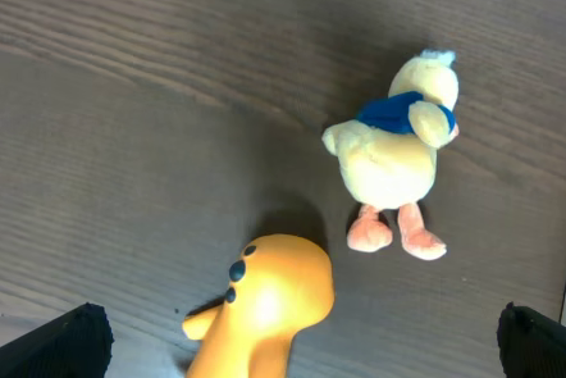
Q1. Still short of the orange toy after the jaws advance 20 centimeters straight ahead?
A1. No

Q2. Is the orange toy located on the left relative to the gripper in this image?
A2. Yes

Q3. Find: distance between gripper tips and the fuzzy cloth duck seen at (383, 144).
A3. 18.5 centimeters

